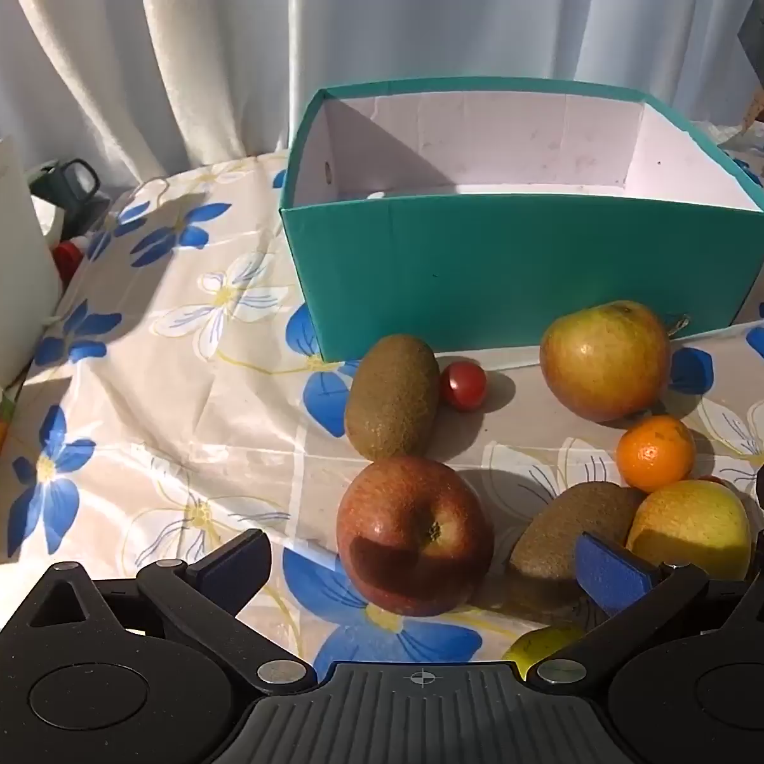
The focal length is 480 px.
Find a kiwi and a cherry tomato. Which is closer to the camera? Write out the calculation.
Kiwi: at (392, 396), depth ≈ 22.6 cm
Cherry tomato: at (464, 384), depth ≈ 24.9 cm
Depths: 22.6 < 24.9
Closer to the camera: kiwi
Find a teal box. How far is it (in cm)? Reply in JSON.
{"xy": [521, 267], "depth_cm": 23.0}
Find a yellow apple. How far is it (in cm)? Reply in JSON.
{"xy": [693, 527], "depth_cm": 17.0}
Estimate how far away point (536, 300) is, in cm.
25.0
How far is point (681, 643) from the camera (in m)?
0.062
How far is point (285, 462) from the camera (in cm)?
24.8
